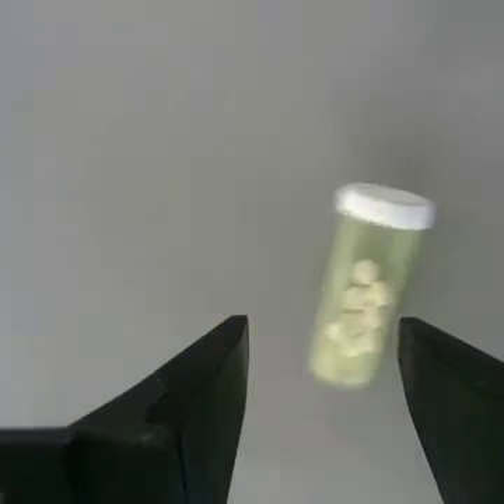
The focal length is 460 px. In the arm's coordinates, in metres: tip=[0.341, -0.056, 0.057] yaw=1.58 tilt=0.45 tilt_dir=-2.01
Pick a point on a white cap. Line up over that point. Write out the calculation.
White cap: at (387, 207)
Spot straight below the gripper: (371, 293)
Gap right in the picture ≈ 0.005 m
Gap up in the picture ≈ 0.029 m
Picture right, in the arm's axes = (cos(yaw), sin(yaw)) = (cos(1.58), sin(1.58)) = (-0.009, 1.000)
Picture up, in the arm's axes = (-sin(yaw), cos(yaw)) = (-1.000, -0.009)
Move = gap right × picture right + gap up × picture up = 0.005 × (-0.009, 1.000) + 0.029 × (-1.000, -0.009) = (-0.029, 0.005) m
Target = tip + move = (0.341, -0.056) + (-0.029, 0.005) = (0.312, -0.051) m
Length of the move = √((-0.029)² + 0.005²) = 0.029 m
Already lined up (within 0.02 m)? 0.029 ≥ 0.02, so no
